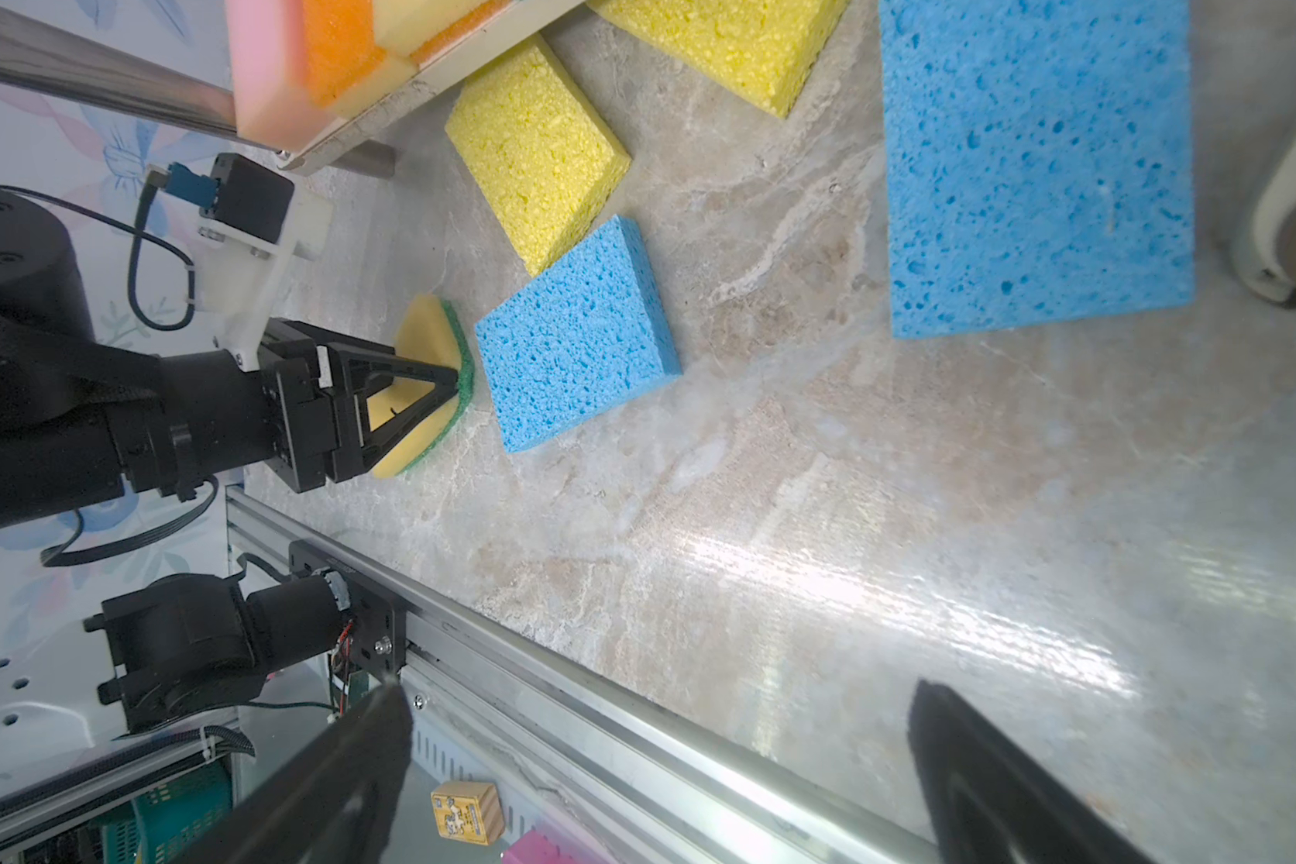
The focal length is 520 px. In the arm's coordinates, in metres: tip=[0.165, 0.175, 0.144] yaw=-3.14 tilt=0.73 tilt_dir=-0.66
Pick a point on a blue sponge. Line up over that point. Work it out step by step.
Blue sponge: pixel (1033, 46)
Spot straight below the gripper: (868, 543)
Error right in the picture ≈ 0.049 m
Error up in the picture ≈ 0.153 m
Picture right, in the arm's axes = (cos(yaw), sin(yaw)) = (cos(-3.14), sin(-3.14)) = (-1.000, -0.002)
Picture up, in the arm's axes = (-sin(yaw), cos(yaw)) = (0.002, -1.000)
Move = error right × picture right + error up × picture up = 0.049 × (-1.000, -0.002) + 0.153 × (0.002, -1.000) = (-0.049, -0.153) m
Goal = tip + move = (0.165, 0.175) + (-0.049, -0.153) = (0.116, 0.022) m
Distance to move = √((-0.049)² + (-0.153)²) = 0.161 m
Lined up before moving (within 0.02 m)? 0.161 ≥ 0.02, so no
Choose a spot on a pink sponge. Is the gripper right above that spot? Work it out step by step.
Pink sponge: pixel (278, 117)
Spot straight below the gripper: (868, 543)
Error right in the picture ≈ -0.293 m
Error up in the picture ≈ 0.194 m
Picture right, in the arm's axes = (cos(yaw), sin(yaw)) = (cos(-3.14), sin(-3.14)) = (-1.000, -0.002)
Picture up, in the arm's axes = (-sin(yaw), cos(yaw)) = (0.002, -1.000)
Move = error right × picture right + error up × picture up = -0.293 × (-1.000, -0.002) + 0.194 × (0.002, -1.000) = (0.293, -0.193) m
Goal = tip + move = (0.165, 0.175) + (0.293, -0.193) = (0.458, -0.018) m
Distance to move = √(0.293² + (-0.193)²) = 0.351 m
Lined up (within 0.02 m)? 0.351 ≥ 0.02, so no
